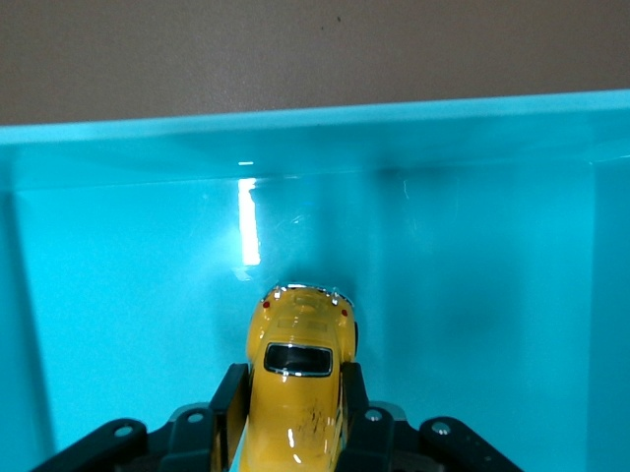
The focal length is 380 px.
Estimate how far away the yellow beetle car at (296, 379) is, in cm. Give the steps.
Physical size ≈ 3.5 cm
Opposite edges: (250, 376), (342, 382)
Size in the image = √((342 − 250)² + (382 − 376)²) = 92 px
Distance from the camera = focal length × physical size ÷ size in the image = 380 × 3.5 ÷ 92 = 14.5 cm
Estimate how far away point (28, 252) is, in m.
0.18
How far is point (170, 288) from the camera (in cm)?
18.6
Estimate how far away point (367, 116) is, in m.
0.09
